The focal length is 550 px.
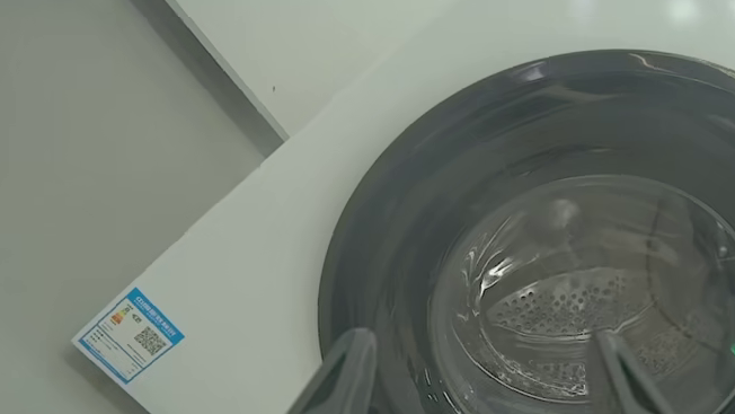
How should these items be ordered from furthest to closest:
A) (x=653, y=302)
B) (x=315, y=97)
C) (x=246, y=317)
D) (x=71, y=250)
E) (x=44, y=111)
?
(x=315, y=97) > (x=44, y=111) > (x=71, y=250) > (x=246, y=317) > (x=653, y=302)

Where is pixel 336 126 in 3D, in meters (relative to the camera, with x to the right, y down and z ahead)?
(-0.023, -0.062, 0.464)

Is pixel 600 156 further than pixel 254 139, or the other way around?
pixel 254 139

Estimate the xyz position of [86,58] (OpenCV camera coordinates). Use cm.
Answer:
(-46.1, -24.4, 104.4)

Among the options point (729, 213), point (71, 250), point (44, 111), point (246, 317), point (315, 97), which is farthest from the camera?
point (315, 97)

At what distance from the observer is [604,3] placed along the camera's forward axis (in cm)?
38.8

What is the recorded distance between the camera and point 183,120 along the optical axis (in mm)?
1131

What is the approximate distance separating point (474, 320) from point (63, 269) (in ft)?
1.651

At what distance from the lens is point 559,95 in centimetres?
39.4

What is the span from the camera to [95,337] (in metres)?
0.594

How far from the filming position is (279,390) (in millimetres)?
554

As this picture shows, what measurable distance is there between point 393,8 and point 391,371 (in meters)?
0.764

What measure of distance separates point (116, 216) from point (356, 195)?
0.538 meters

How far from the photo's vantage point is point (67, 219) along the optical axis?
783mm

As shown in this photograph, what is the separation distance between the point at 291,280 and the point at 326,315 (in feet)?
0.178

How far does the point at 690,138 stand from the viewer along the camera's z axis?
38.8 cm

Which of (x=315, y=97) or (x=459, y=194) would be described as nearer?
(x=459, y=194)

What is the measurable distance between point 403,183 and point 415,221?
0.122 feet

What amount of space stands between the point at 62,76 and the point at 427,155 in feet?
2.513

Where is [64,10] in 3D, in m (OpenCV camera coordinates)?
(-0.514, -0.334, 1.088)

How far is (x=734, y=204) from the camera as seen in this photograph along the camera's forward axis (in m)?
0.404

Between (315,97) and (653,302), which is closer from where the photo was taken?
(653,302)

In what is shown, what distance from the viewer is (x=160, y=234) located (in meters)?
0.899
